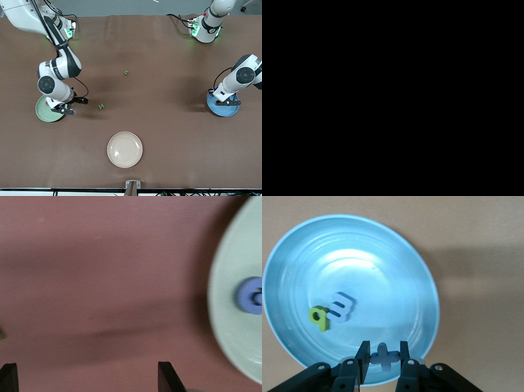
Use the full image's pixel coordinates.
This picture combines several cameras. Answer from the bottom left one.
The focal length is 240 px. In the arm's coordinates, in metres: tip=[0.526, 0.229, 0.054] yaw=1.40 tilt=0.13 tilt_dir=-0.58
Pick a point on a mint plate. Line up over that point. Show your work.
Mint plate: at (249, 335)
Where the gripper would land: (94, 329)
Gap right in the picture ≈ 0.141 m
Gap up in the picture ≈ -0.003 m
Picture right, in the arm's axes = (cos(yaw), sin(yaw)) = (cos(1.40), sin(1.40)) = (0.170, 0.985)
Picture up, in the arm's axes = (-sin(yaw), cos(yaw)) = (-0.985, 0.170)
Move = gap right × picture right + gap up × picture up = 0.141 × (0.170, 0.985) + (-0.003) × (-0.985, 0.170) = (0.027, 0.138) m
New position = tip + move = (0.526, 0.229) + (0.027, 0.138) = (0.553, 0.367) m
Length of the move = √(0.027² + 0.138²) = 0.141 m
Already lined up (within 0.02 m)? 0.141 ≥ 0.02, so no
